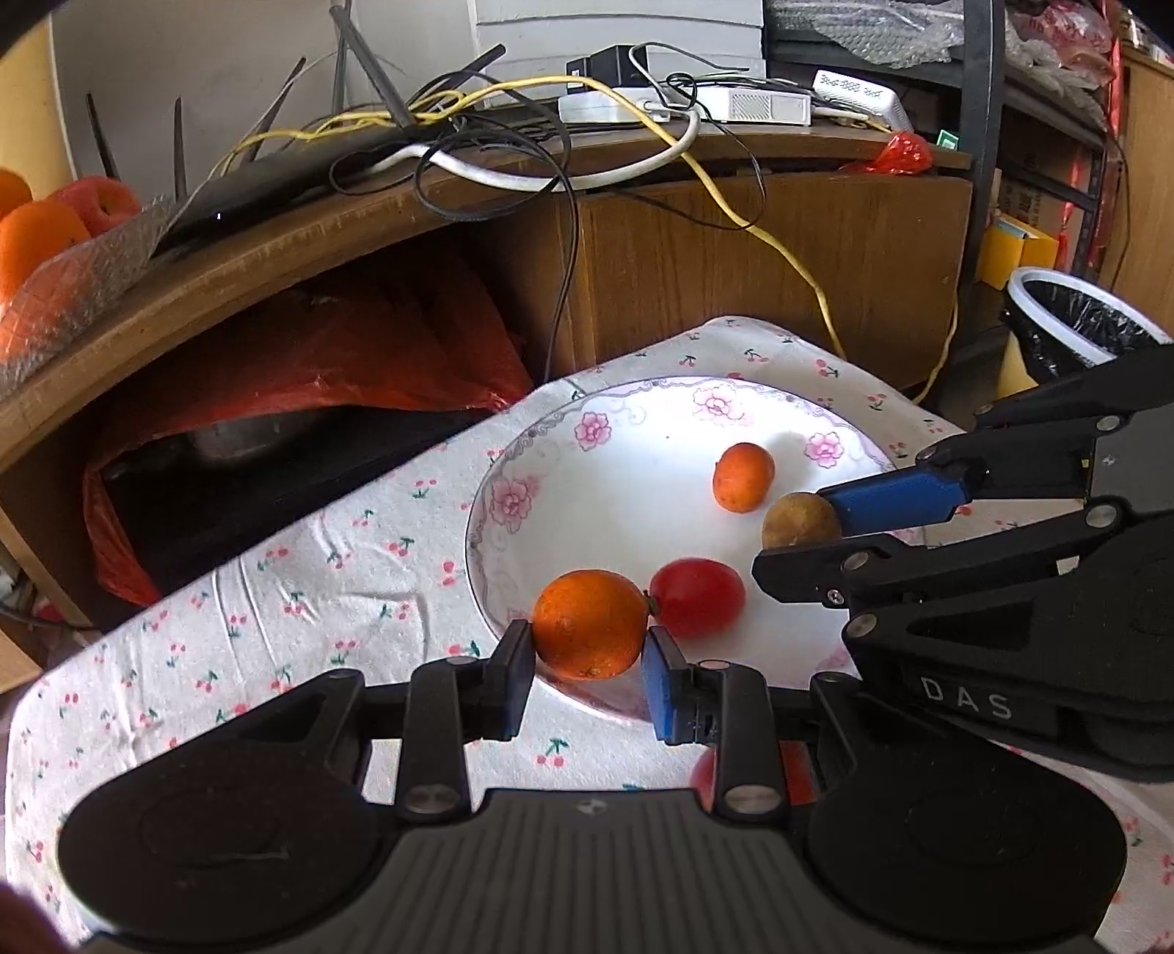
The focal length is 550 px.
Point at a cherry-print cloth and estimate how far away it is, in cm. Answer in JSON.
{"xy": [309, 558], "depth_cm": 23.8}
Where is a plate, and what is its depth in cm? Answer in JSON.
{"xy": [507, 470], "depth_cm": 23.4}
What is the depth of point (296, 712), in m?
0.075
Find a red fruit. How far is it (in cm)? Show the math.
Position in the image: (698, 596)
Endpoints: (690, 557), (706, 638)
Apparent size = √((706 − 690)² + (638 − 557)²) = 83 px
Real size ≈ 3.0 cm
Depth = focal length × real size ÷ apparent size = 550 × 3.0 ÷ 83 = 19.9 cm
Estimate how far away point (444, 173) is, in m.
0.230
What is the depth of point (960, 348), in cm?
58.5
